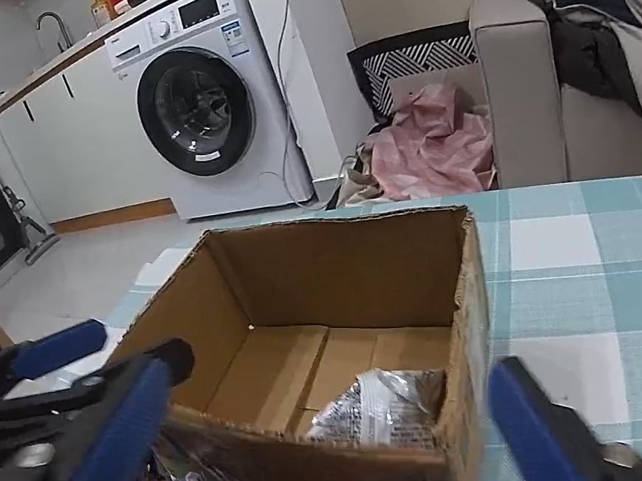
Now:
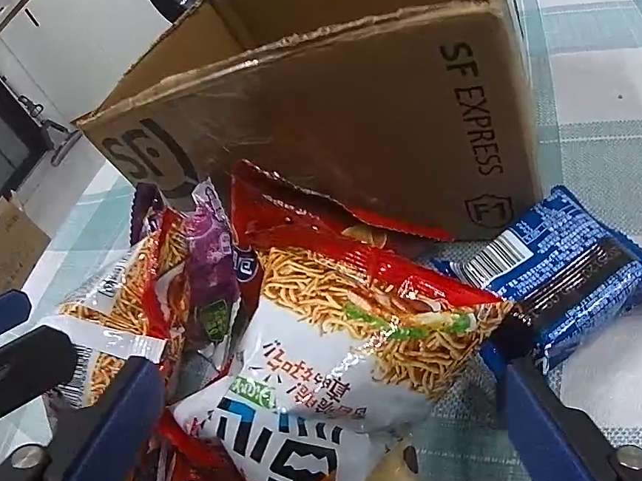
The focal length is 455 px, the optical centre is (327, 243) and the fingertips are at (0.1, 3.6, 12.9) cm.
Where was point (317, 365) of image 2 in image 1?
out of view
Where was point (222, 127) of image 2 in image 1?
[221, 452]
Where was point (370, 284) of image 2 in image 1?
out of view
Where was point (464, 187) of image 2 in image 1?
out of view
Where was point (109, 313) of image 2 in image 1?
out of view
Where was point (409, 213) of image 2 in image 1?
out of view
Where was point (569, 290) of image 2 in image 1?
out of view
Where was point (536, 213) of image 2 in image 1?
out of view
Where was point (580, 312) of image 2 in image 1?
out of view
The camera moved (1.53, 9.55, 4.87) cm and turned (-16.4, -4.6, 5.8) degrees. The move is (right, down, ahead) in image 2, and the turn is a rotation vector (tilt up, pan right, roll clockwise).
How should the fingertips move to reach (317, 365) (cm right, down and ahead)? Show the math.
In image 1: out of view, so can't triangulate
Estimated depth ≈ 10.7 cm
Right of the camera = (x − centre x) × depth ÷ focal length = (317 − 327) × 10.7 ÷ 455 = -0.2 cm
Down from the camera = (y − centre y) × depth ÷ focal length = (365 − 243) × 10.7 ÷ 455 = 2.9 cm
Offset = (right, down, depth) − fingertips = (-0.2, 2.9, 10.7) − (0.1, 3.6, 12.9) = (-0.3, -0.7, -2.2) cm
Between the fingers? maybe
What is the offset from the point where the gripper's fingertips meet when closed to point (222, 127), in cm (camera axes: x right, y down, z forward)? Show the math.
In image 1: (221, 452)
Lens distortion: too large to triangulate
Estimated depth ≈ 18.5 cm
Right of the camera ≈ -4.4 cm
Down from the camera ≈ -4.9 cm
Offset = (right, down, depth) − fingertips = (-4.4, -4.9, 18.5) − (0.1, 3.6, 12.9) = (-4.5, -8.5, 5.6) cm
Between the fingers? no
